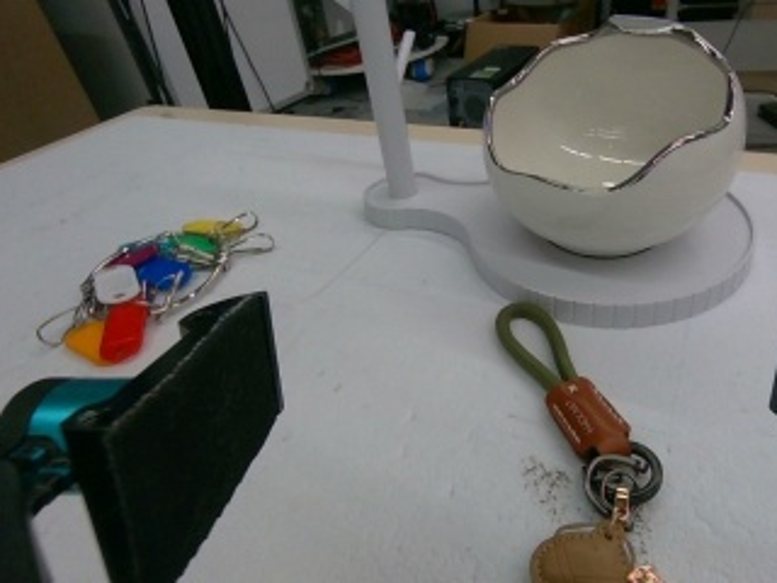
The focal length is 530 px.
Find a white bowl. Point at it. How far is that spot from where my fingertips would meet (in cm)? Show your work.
Where the fingertips would meet: pixel (510, 321), depth ≈ 11.2 cm
White bowl: pixel (613, 129), depth ≈ 32.2 cm
Ahead = object depth − fingertip depth = 32.2 − 11.2 = 21.0 cm
Right of the fingertips ≈ 8.0 cm
Down from the fingertips ≈ -10.5 cm
Straight-line distance = √(ahead² + right² + down²) = √(21.0² + 8.0² + (-10.5)²) = 24.8 cm
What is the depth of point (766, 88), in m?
2.12
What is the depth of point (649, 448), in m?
0.21
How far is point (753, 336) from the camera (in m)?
0.26
